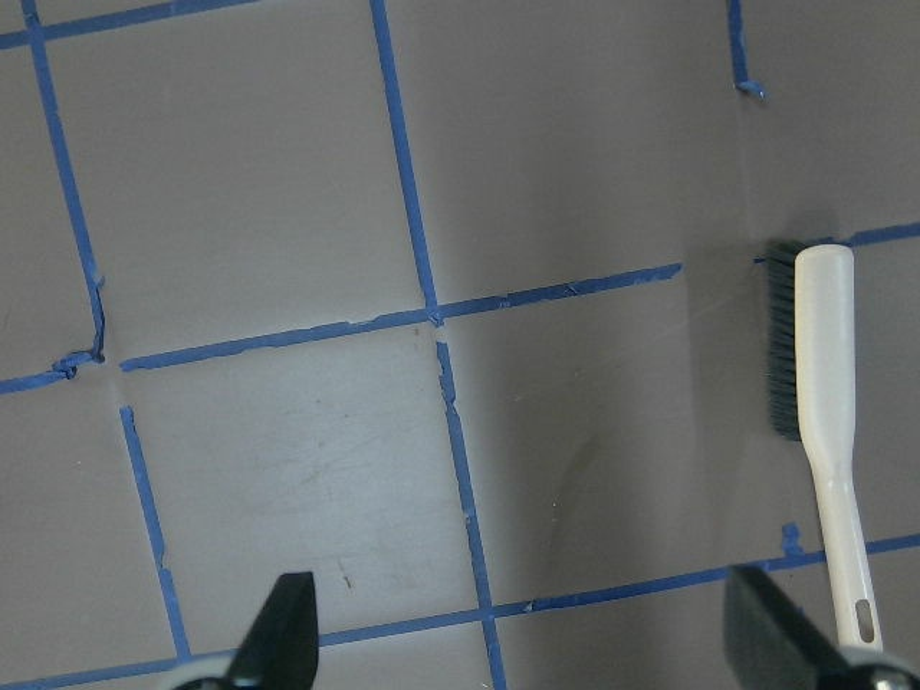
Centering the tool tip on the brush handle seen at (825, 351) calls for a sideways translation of 24 centimeters right.
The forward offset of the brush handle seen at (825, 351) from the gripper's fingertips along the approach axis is 30 centimeters.
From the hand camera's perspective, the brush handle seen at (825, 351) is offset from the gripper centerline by 2 centimeters up.
